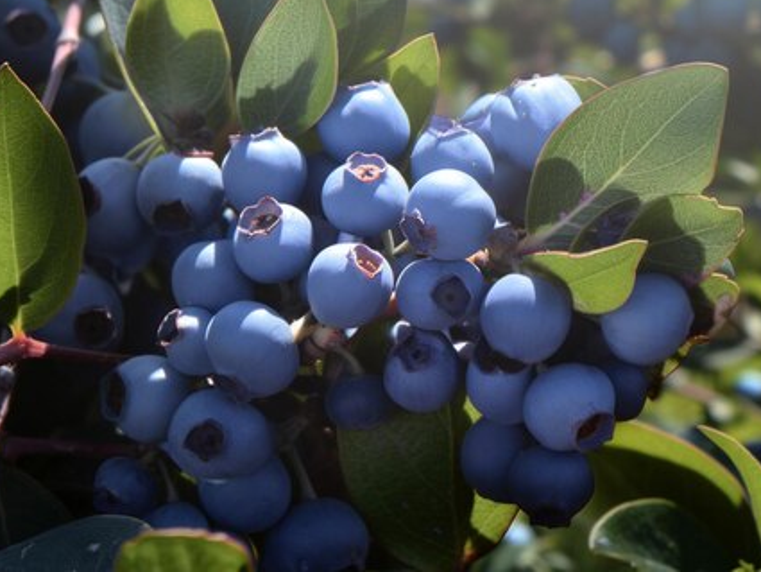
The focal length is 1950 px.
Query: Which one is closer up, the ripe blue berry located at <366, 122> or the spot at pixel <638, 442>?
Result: the ripe blue berry located at <366, 122>
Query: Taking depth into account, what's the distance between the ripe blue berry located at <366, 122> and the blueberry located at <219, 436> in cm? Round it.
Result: 5 cm
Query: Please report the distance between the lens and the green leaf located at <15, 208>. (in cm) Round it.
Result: 28 cm
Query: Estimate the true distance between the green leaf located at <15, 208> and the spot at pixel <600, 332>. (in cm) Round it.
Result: 9 cm
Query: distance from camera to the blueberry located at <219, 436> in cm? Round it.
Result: 27 cm
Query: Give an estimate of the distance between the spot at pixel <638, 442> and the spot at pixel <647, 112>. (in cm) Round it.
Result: 8 cm
